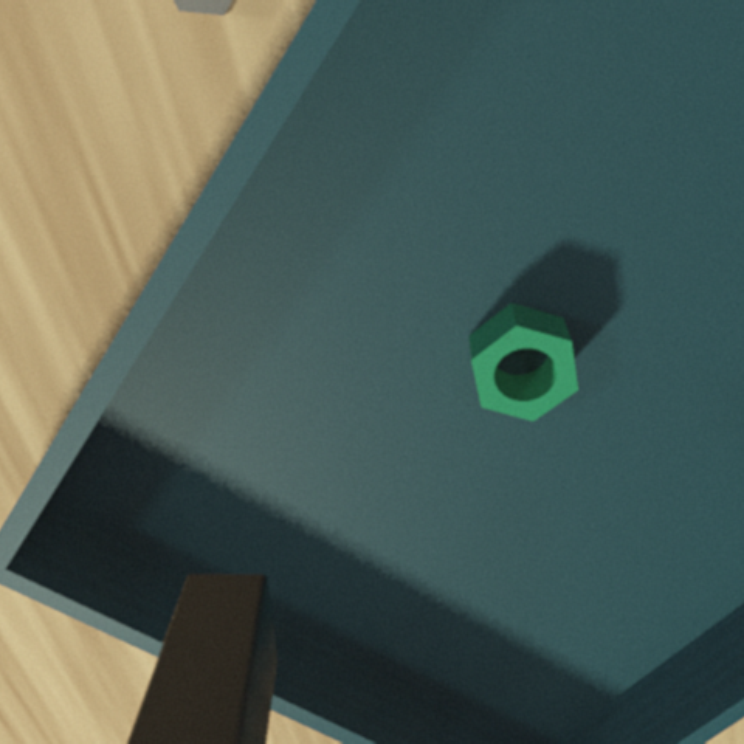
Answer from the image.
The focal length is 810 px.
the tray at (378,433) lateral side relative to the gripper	left
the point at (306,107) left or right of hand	left
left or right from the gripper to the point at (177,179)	left
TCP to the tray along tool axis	8.2 cm
